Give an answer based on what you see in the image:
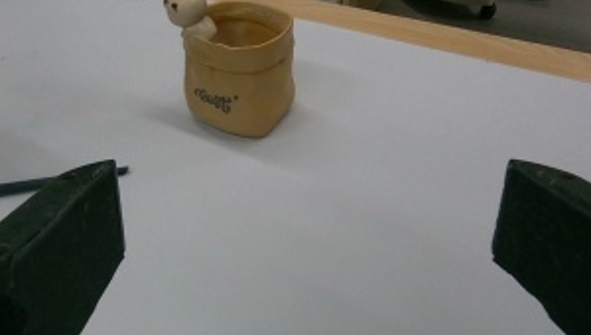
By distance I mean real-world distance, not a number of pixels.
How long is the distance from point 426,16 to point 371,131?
1.671 m

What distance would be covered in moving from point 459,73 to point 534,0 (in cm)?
186.5

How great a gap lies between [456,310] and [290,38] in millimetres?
191

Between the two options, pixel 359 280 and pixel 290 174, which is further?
pixel 290 174

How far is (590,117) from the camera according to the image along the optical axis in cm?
33.6

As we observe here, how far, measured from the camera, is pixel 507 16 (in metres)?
1.784

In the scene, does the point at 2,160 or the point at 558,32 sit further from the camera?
the point at 558,32

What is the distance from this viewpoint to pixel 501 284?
233 millimetres

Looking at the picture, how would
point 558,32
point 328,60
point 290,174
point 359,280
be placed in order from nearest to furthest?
point 359,280, point 290,174, point 328,60, point 558,32

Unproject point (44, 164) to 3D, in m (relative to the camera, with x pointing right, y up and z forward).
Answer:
(-0.183, 0.002, 0.300)

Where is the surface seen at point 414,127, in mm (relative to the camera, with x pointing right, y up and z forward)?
(90, 31, 329)

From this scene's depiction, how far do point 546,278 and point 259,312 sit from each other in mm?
160

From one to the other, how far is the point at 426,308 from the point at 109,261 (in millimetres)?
182

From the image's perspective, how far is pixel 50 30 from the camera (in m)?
0.452

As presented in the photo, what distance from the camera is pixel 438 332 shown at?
8.44 inches

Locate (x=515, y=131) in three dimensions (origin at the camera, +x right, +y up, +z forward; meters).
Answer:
(0.162, 0.027, 0.324)

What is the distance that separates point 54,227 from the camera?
0.064m

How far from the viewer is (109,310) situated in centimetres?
22.0

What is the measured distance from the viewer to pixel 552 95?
35.7cm

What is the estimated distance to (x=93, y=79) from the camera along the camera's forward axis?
380 millimetres

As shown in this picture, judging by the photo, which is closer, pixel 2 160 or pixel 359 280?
pixel 359 280

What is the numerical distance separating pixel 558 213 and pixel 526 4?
2130 millimetres

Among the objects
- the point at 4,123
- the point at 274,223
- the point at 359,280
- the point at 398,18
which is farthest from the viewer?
the point at 398,18
